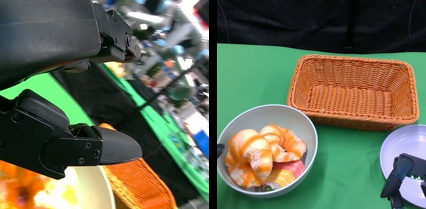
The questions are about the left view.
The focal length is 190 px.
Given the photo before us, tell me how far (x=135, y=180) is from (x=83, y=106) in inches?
22.50

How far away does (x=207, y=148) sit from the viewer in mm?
1041

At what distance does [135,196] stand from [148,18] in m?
1.446

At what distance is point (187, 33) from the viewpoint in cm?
166.5

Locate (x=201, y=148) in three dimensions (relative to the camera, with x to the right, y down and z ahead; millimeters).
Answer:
(559, 256, 1057)

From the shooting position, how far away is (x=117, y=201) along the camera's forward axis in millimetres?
350

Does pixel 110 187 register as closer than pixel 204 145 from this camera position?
Yes

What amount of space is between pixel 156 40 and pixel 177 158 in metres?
0.977

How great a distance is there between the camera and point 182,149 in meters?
1.071

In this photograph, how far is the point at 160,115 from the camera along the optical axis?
1349 millimetres

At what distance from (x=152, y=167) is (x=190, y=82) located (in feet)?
2.736

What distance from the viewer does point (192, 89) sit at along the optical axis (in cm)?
153.7

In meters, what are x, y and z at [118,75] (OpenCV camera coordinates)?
(0.080, -0.162, 1.039)

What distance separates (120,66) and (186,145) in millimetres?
670

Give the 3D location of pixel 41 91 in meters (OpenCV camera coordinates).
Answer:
(-0.181, -0.036, 0.531)

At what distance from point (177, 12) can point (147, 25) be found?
30.8 cm

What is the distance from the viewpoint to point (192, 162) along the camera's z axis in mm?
1009

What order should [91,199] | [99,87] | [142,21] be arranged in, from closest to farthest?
1. [91,199]
2. [99,87]
3. [142,21]

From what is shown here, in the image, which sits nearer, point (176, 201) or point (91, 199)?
point (91, 199)

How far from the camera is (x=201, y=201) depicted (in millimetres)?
1000

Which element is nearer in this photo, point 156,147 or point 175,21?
point 156,147

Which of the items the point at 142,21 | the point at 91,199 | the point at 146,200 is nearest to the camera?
the point at 91,199

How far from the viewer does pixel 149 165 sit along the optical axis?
1.011m
